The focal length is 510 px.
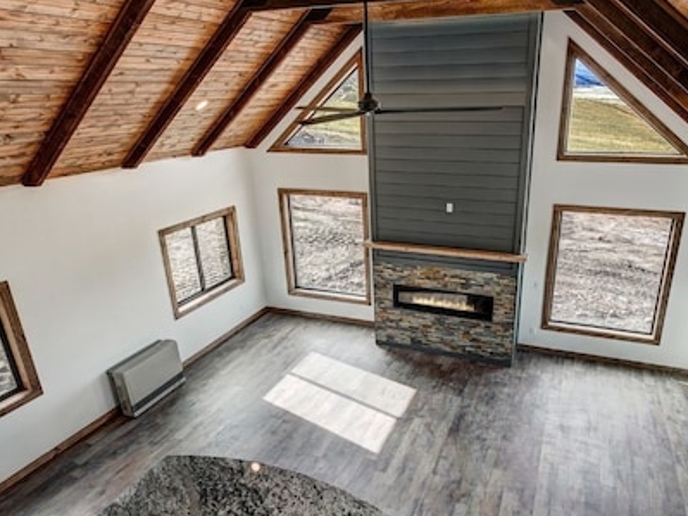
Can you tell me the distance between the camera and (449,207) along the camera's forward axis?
624 cm

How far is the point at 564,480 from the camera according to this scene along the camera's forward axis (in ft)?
14.9

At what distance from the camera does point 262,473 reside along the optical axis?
353 centimetres

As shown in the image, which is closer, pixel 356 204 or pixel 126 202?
pixel 126 202

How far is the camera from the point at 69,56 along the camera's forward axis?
13.3ft

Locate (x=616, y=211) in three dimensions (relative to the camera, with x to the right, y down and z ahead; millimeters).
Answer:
(3297, -559, 5839)

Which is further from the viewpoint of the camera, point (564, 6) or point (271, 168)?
point (271, 168)

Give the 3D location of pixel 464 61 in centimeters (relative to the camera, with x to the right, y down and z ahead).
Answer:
(136, -218, 564)

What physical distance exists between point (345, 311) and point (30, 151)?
4.59 metres

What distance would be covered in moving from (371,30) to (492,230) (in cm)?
275

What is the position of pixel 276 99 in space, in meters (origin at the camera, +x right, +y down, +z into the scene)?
(-0.86, -2.12, 7.08)

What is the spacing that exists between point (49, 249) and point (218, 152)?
2715mm

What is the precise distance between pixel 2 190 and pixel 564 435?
594 cm

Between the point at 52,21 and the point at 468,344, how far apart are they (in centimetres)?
540

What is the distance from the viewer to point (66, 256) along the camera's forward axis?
548 centimetres

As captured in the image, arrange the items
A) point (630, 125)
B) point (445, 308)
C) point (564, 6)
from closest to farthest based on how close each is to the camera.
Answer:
point (564, 6), point (630, 125), point (445, 308)

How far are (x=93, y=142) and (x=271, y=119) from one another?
278cm

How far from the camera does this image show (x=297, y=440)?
5.37 metres

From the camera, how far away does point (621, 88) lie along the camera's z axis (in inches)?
219

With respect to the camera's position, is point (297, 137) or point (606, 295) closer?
point (606, 295)

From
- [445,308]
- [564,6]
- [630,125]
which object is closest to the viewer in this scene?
[564,6]

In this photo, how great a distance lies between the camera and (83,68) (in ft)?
14.0

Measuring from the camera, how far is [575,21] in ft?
18.1
